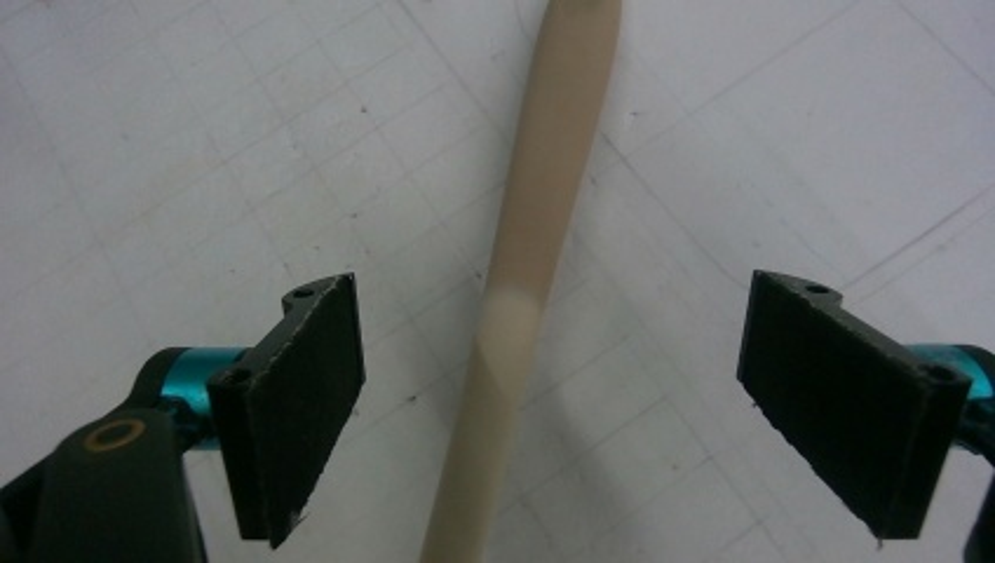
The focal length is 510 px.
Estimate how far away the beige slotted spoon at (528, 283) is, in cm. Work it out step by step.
Real size ≈ 1.8 cm
Edge pixels: (488, 274), (550, 288)
Size in pixels = √((550 − 488)² + (288 − 274)²) = 64 px
Depth = focal length × real size / size in pixels = 510 × 1.8 / 64 = 14.3 cm
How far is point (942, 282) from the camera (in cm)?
13.4
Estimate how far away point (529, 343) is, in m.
0.140
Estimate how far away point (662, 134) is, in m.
0.150
